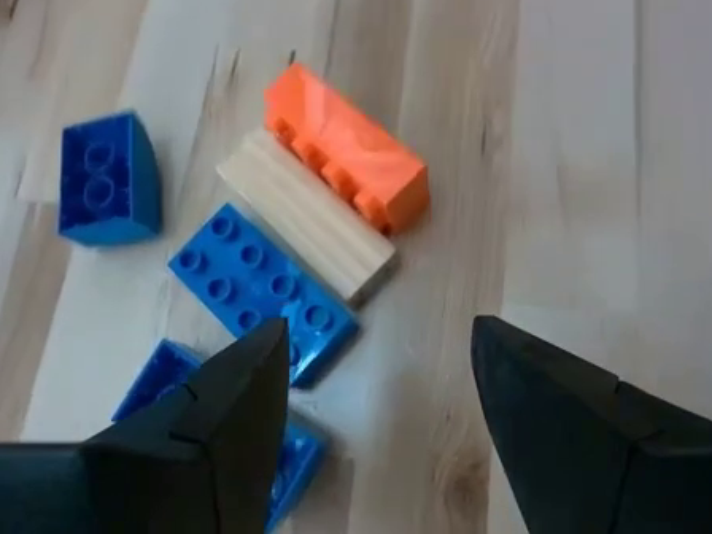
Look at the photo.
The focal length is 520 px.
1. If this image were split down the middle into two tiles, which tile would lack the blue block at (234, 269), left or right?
right
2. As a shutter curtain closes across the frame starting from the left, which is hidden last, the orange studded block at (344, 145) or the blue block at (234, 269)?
the orange studded block
